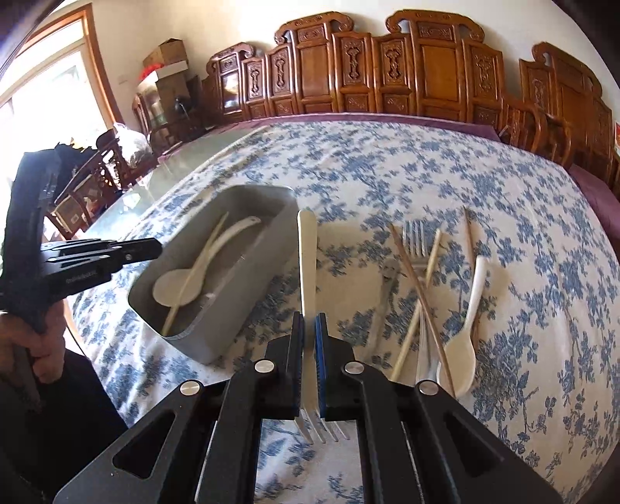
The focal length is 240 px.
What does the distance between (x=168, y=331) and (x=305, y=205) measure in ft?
0.792

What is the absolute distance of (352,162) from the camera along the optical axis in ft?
1.322

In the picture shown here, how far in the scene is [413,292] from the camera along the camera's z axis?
0.207 m

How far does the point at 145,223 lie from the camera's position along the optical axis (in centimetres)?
41.9

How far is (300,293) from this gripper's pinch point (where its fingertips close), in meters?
0.102

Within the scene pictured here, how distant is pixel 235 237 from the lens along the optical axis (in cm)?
30.9

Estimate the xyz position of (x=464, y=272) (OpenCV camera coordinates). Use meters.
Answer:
(0.160, 0.011, 0.207)

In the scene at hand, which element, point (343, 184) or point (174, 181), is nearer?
point (343, 184)

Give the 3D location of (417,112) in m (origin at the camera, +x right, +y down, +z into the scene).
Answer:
(0.551, -0.759, 0.947)

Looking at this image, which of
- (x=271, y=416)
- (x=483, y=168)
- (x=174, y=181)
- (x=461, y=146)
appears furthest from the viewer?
(x=174, y=181)

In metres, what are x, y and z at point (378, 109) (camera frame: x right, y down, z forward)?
(0.370, -0.807, 1.042)

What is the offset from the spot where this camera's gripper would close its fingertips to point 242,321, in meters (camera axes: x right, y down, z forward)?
(-0.063, 0.019, 0.083)

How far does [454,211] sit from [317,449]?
12.15 inches

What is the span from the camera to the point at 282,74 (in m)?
1.156

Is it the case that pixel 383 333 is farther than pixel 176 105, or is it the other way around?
pixel 176 105

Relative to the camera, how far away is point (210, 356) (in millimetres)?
186

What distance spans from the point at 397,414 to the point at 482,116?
52.07 inches

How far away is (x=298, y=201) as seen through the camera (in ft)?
1.124

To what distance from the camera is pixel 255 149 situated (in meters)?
0.565

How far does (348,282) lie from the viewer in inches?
9.02

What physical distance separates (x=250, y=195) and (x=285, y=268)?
0.121 meters

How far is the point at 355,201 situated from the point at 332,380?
0.279 metres

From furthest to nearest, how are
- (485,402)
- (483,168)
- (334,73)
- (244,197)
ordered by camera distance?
(334,73) → (483,168) → (244,197) → (485,402)

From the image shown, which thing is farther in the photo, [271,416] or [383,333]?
[383,333]

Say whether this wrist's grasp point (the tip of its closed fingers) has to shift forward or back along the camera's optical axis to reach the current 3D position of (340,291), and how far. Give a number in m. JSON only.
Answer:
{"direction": "forward", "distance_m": 0.095}

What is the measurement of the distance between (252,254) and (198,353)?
99mm

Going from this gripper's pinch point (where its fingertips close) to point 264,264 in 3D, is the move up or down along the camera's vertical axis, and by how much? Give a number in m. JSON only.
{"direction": "up", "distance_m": 0.033}
